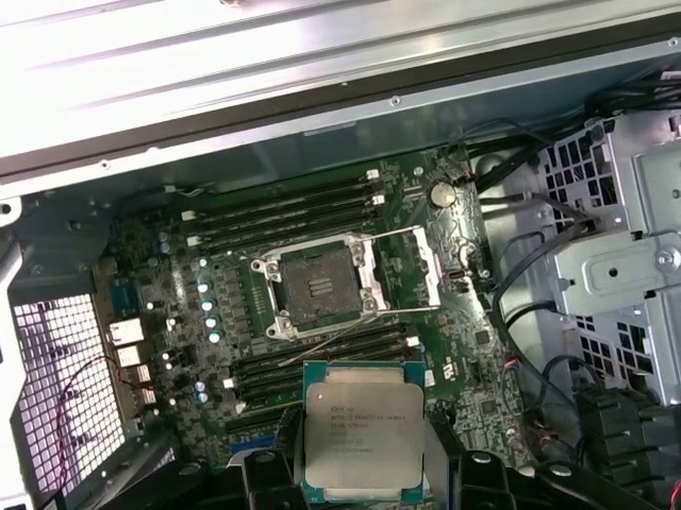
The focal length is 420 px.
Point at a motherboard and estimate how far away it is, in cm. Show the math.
Location: (358, 262)
Edges: (148, 365), (483, 306)
Size in the image = √((483 - 148)² + (365 - 306)²) = 340 px
Actual size ≈ 27.8 cm
Depth = focal length × actual size / size in the image = 420 × 27.8 / 340 = 34.3 cm
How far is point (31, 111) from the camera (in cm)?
35.5
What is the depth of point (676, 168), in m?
0.269
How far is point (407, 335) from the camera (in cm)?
33.4
